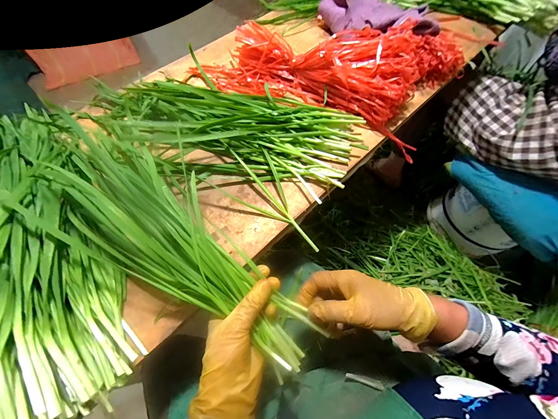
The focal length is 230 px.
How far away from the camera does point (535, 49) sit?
57.8cm

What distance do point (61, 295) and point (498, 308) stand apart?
843 millimetres

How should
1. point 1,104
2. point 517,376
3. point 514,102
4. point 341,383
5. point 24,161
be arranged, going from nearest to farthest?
point 517,376
point 341,383
point 24,161
point 514,102
point 1,104

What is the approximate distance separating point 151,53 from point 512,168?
212.2 cm

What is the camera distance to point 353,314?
0.835 feet

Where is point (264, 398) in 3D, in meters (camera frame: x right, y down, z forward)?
(-0.021, 0.272, 0.339)

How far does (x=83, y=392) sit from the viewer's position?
8.93 inches

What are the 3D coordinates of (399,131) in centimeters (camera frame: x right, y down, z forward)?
(51.5, -33.0, 100.1)

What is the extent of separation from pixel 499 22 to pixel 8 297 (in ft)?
3.276

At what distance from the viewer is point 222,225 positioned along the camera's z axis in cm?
34.4

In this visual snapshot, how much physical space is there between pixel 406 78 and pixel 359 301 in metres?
0.360

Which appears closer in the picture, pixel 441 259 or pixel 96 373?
pixel 96 373

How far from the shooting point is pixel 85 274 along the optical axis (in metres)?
0.280

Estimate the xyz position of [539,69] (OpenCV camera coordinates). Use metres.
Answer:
(0.613, -0.330, 0.553)

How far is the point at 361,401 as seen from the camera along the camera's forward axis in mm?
280

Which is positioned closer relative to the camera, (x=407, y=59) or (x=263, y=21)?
(x=407, y=59)

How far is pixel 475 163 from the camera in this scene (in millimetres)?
652

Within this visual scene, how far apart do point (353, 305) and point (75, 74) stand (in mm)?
2109

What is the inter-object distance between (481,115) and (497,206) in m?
0.242

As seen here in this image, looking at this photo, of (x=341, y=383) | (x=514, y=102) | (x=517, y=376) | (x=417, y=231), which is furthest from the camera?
(x=417, y=231)

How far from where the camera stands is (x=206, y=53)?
0.543m

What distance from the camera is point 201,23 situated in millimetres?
1805
